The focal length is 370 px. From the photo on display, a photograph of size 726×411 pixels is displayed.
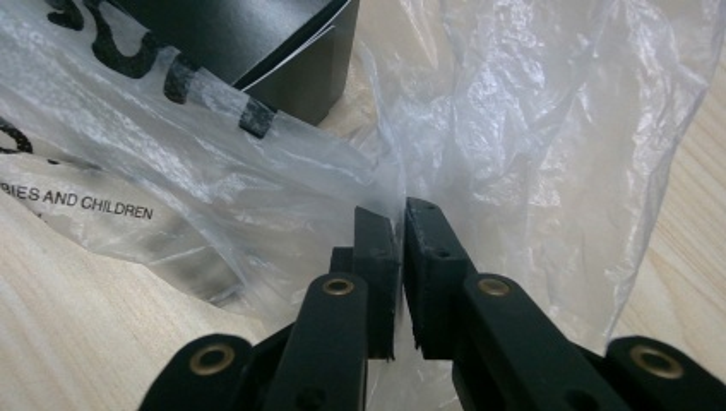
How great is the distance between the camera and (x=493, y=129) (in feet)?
0.467

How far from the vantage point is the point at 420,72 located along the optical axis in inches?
5.57

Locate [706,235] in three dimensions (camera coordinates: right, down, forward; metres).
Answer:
(0.143, 0.013, 0.153)

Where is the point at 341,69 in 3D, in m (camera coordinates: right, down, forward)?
(-0.007, -0.043, 0.118)

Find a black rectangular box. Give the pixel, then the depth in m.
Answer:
[283,52], 0.085 m

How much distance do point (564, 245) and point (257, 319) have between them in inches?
4.24

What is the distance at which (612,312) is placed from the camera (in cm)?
13.9

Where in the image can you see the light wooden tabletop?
(84, 326)

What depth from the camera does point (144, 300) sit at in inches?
4.65

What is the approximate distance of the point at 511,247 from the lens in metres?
0.130

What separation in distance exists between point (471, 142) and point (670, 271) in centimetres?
9.7

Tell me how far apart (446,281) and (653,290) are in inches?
4.83

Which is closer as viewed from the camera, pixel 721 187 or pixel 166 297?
pixel 166 297

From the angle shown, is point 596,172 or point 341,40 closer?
point 341,40

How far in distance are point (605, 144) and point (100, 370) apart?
19.9 cm

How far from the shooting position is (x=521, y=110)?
14.9 cm

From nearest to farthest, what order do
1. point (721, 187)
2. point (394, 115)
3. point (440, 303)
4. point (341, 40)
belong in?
point (440, 303) < point (341, 40) < point (394, 115) < point (721, 187)

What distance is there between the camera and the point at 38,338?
11.2cm

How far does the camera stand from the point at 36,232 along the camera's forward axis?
0.118 m
